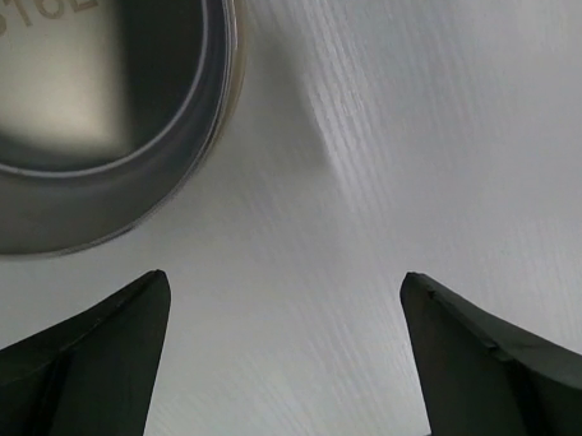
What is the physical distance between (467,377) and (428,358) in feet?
0.095

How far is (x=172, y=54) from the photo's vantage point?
157mm

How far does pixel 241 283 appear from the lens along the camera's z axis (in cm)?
20.4

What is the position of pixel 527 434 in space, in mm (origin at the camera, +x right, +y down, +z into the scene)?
(36, 33, 74)

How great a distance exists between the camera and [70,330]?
9.8 centimetres

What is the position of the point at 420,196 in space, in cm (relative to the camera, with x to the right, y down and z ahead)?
(5.2, -0.8, 20.1)

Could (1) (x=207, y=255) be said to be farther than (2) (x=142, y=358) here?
Yes

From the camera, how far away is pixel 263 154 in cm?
18.2

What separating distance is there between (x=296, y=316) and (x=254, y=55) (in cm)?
11.0

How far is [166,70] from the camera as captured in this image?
159 mm

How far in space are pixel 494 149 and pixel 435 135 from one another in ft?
0.088

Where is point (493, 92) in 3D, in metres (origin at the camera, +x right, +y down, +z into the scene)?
(0.076, -0.047, 0.186)

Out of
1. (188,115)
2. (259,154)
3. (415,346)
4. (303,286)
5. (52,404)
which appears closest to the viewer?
(52,404)

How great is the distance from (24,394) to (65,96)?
117mm

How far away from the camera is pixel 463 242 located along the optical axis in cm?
21.4

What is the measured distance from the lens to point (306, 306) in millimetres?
214

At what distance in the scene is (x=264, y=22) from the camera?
0.534ft

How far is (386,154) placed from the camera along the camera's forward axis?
190mm

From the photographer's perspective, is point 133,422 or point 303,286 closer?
point 133,422

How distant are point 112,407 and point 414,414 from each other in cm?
19.5

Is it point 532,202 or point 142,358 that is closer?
point 142,358

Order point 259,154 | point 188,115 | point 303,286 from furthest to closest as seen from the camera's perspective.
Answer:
1. point 303,286
2. point 259,154
3. point 188,115

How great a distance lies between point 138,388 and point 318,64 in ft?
0.383
